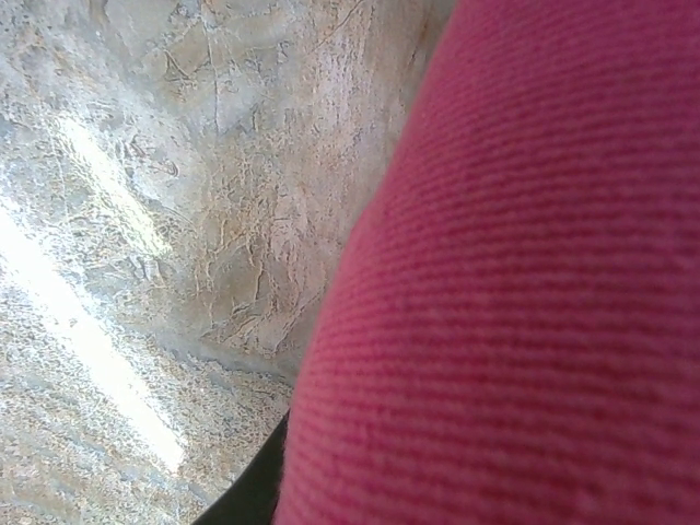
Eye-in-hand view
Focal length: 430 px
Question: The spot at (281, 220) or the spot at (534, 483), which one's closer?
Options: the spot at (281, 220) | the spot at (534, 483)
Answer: the spot at (534, 483)

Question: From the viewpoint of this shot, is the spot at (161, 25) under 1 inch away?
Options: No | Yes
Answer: No

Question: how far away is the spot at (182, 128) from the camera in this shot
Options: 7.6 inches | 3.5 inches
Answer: 3.5 inches

